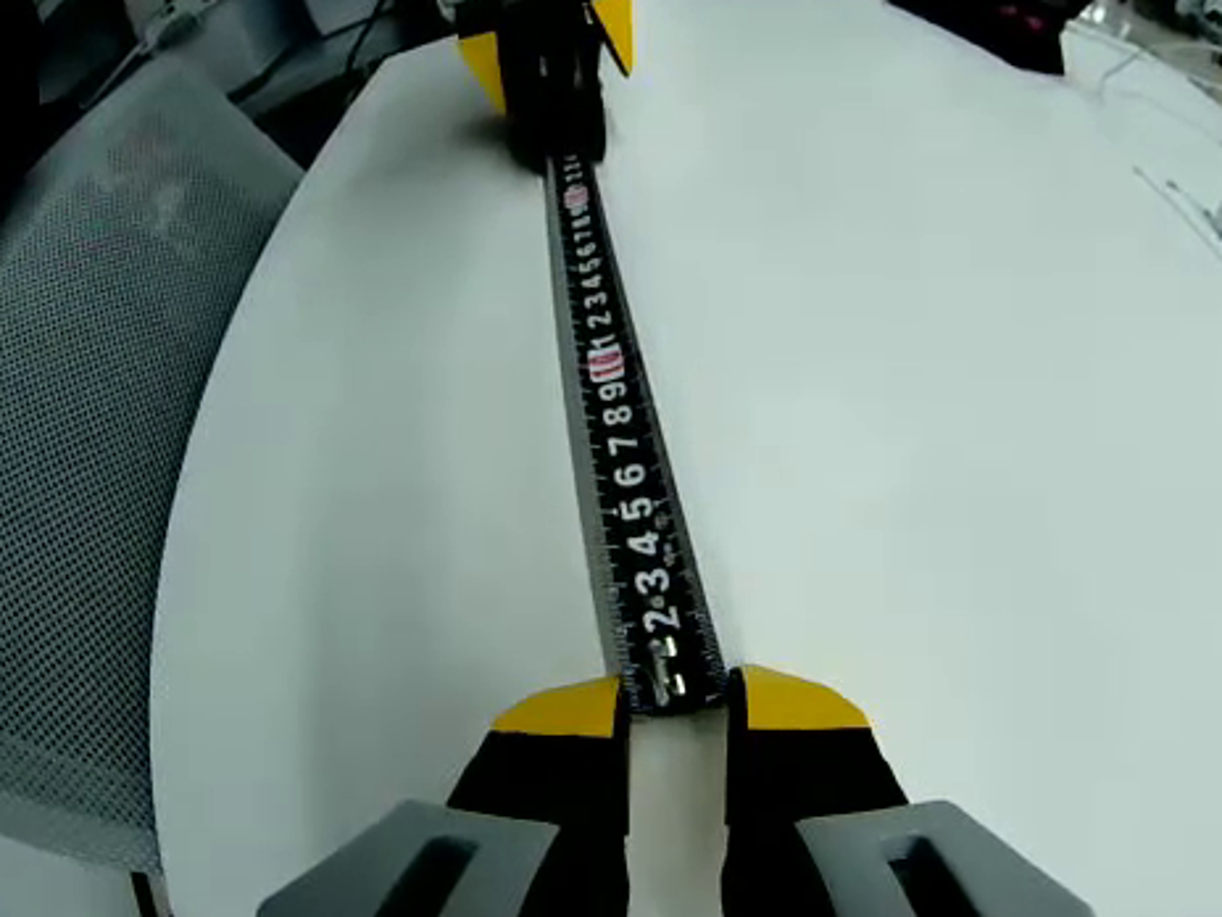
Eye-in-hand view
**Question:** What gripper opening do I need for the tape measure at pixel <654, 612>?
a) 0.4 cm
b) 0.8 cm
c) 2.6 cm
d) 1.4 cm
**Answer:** c

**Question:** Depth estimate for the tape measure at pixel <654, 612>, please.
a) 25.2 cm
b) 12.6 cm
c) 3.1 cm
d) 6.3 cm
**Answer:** b

